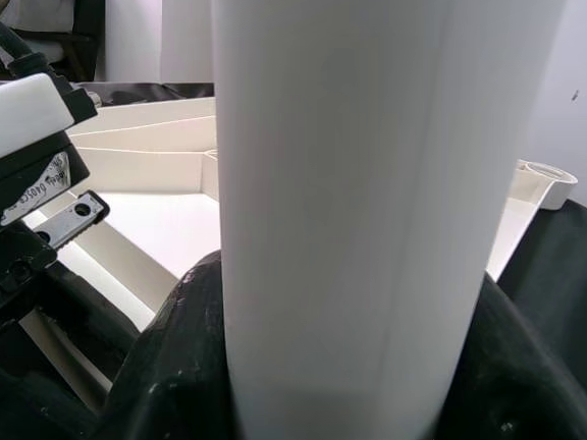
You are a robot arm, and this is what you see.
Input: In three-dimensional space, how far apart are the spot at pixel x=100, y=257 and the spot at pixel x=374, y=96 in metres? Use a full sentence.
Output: The spot at pixel x=100, y=257 and the spot at pixel x=374, y=96 are 0.207 meters apart.
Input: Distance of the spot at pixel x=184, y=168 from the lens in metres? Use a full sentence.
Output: Looking through the camera, the spot at pixel x=184, y=168 is about 0.303 meters away.
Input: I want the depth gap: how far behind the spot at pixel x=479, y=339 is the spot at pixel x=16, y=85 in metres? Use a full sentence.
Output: Subtracting the depth of the spot at pixel x=479, y=339 from that of the spot at pixel x=16, y=85 gives 0.030 meters.
